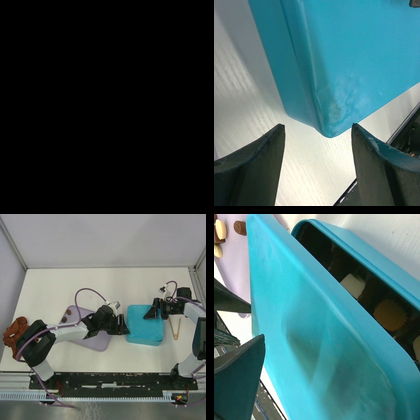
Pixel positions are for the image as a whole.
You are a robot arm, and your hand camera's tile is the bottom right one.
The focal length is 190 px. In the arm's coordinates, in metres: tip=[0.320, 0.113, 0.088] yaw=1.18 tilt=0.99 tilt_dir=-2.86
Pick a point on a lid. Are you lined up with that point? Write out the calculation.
Lid: at (342, 356)
Spot straight below the gripper: (311, 338)
Gap right in the picture ≈ 0.054 m
Gap up in the picture ≈ 0.009 m, ignoring height (the point only appears below the landing spot because of the viewpoint)
Picture right, in the arm's axes = (cos(yaw), sin(yaw)) = (cos(1.18), sin(1.18)) = (0.381, 0.925)
Picture up, in the arm's axes = (-sin(yaw), cos(yaw)) = (-0.925, 0.381)
Move = gap right · picture right + gap up · picture up = 0.054 · (0.381, 0.925) + 0.009 · (-0.925, 0.381) = (0.012, 0.053) m
New position = tip + move = (0.320, 0.113) + (0.012, 0.053) = (0.332, 0.166) m
Length of the move = √(0.012² + 0.053²) = 0.054 m
Lined up (within 0.02 m)? 0.054 ≥ 0.02, so no
